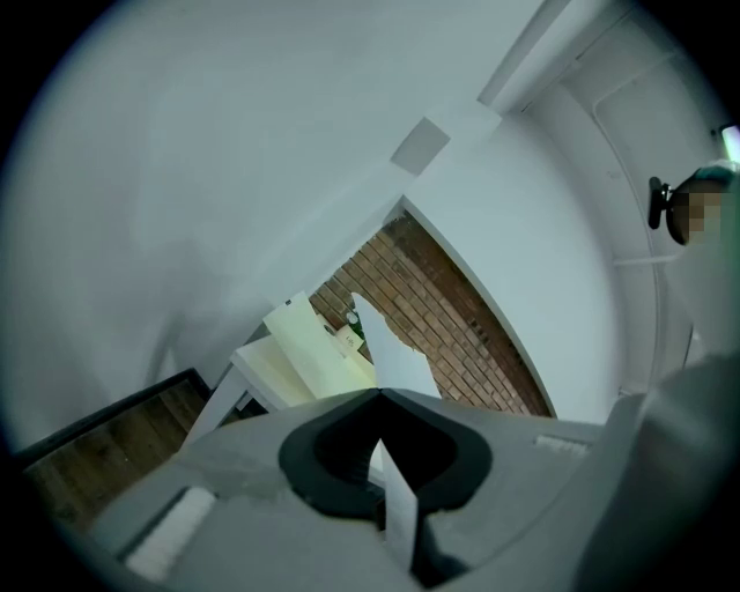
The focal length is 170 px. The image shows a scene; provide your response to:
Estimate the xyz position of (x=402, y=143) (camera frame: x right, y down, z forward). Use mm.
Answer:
(125, -639, 573)

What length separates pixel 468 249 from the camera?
71.1 centimetres

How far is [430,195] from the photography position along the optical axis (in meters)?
0.69

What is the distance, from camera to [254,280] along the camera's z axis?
1.934 feet

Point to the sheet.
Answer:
(398, 361)

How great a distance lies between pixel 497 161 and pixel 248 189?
1085mm

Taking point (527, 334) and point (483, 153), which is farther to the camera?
point (527, 334)

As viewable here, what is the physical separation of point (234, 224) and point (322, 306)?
548 millimetres

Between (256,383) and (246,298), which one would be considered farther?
(246,298)

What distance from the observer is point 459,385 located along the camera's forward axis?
34.90 inches

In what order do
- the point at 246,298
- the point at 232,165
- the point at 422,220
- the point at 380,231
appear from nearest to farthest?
the point at 232,165, the point at 246,298, the point at 422,220, the point at 380,231

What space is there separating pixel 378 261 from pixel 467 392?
914 millimetres

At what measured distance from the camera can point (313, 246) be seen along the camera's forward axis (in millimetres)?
634

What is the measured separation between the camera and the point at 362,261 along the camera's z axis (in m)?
0.84

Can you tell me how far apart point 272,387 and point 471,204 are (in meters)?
0.96

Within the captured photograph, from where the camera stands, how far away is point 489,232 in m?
0.70

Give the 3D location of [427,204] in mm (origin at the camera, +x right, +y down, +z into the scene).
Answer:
(240, -418, 693)

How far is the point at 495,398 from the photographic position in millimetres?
903
